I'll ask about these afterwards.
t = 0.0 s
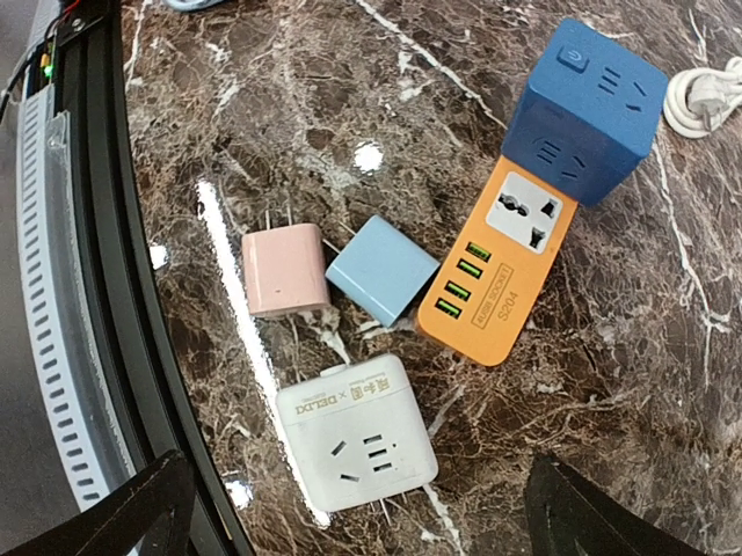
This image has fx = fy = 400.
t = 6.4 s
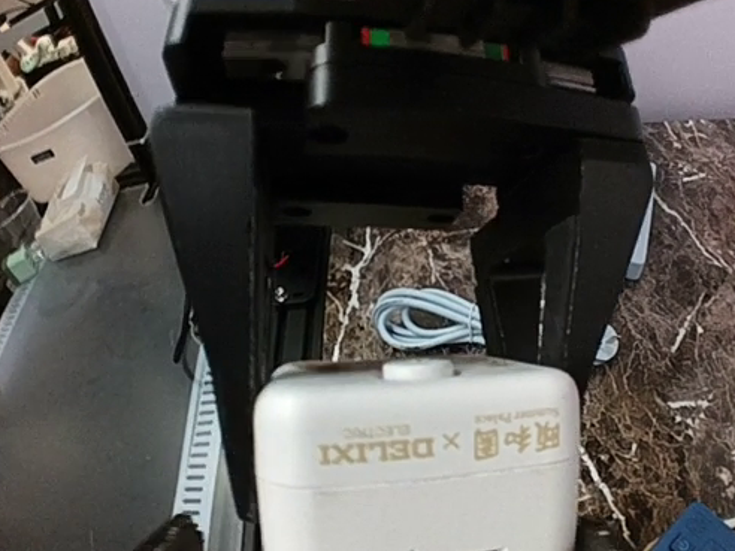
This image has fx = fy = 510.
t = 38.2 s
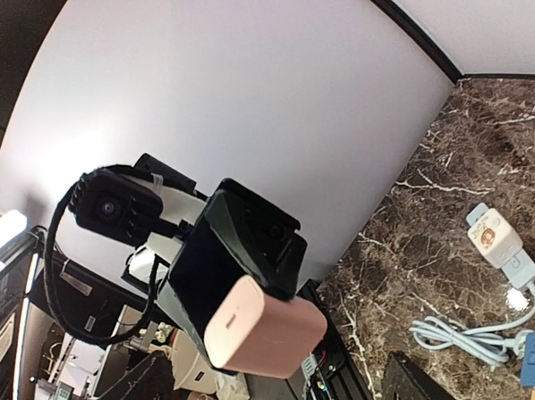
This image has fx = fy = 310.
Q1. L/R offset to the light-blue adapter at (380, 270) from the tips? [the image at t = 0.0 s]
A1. 0.9 cm to the right.

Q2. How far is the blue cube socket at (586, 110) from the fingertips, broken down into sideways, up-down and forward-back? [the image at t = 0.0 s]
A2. To get to the blue cube socket at (586, 110): 9.0 cm to the right, 9.1 cm up and 8.6 cm forward.

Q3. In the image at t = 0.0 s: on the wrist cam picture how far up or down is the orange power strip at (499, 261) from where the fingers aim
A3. About 1.6 cm up.

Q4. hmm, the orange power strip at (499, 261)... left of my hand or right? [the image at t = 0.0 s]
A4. Right, I think.

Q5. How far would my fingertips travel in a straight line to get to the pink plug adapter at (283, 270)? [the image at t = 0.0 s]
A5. Around 12.2 cm to the pink plug adapter at (283, 270).

